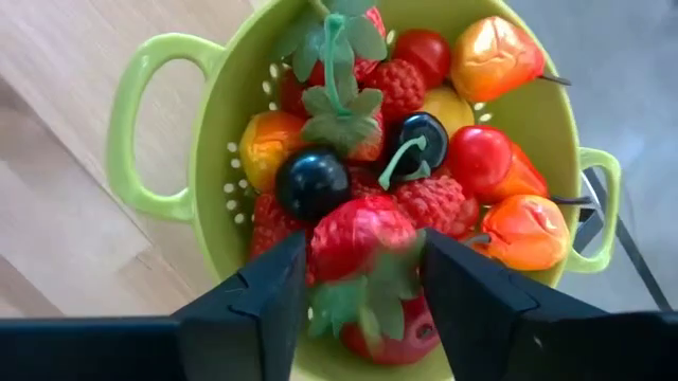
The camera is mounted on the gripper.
how much do we translate the arm in the plane perpendicular to the gripper's axis to target the dark cherry at column 422, row 137
Answer in a sentence.
Centering the claw on the dark cherry at column 422, row 137 means moving it 1.8 centimeters right and 3.1 centimeters up.

how much sideways and how much vertical for the gripper to target the red strawberry at column 360, row 238
Answer in a sentence.
Depth aside, aligning with the red strawberry at column 360, row 238 needs a move of 0.4 centimeters left and 0.8 centimeters up.

how far left-right is the green bowl at column 212, row 137 relative to the hand
Answer in a sentence.
Lining my fingers up with the green bowl at column 212, row 137 takes a sideways move of 5.1 centimeters left.

Determine if the end effector, advanced 5 centimeters along its pointing direction, would still be short of the dark cherry at column 422, row 137. Write 1 for yes and 0 for no.
0

What's the offset between my fingertips and the dark berry at column 311, row 183, per axis of my own frame? Answer in a sentence.
The move that takes the tool tip to the dark berry at column 311, row 183, in its own frame, is 1.8 centimeters left, 1.9 centimeters up and 0.6 centimeters forward.

how far do I still have to push forward to be even with the green bowl at column 212, row 137
Answer in a sentence.
The along-axis distance from the fingertips to the green bowl at column 212, row 137 works out to 1.5 centimeters.

